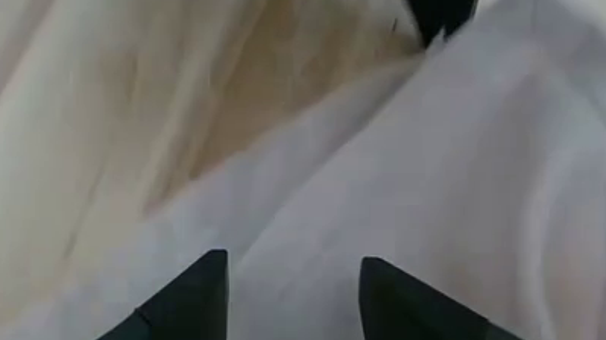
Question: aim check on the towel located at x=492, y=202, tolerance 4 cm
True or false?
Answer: False

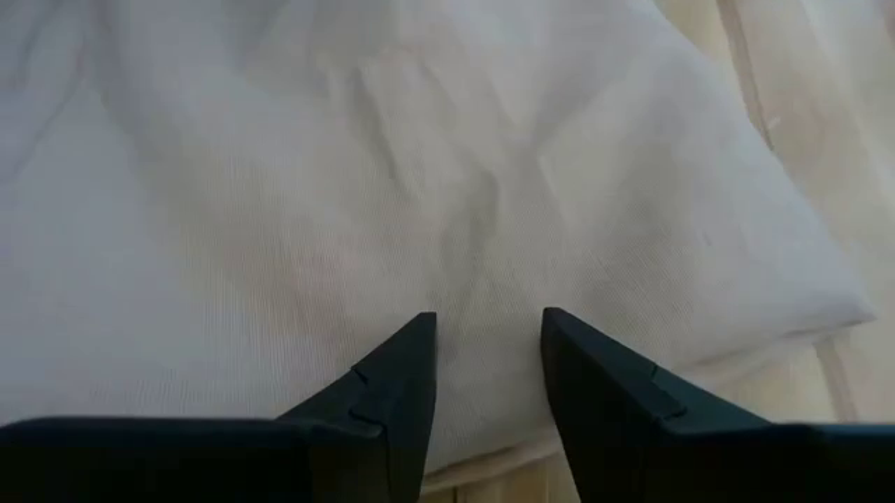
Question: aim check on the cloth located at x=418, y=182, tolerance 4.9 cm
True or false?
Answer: True

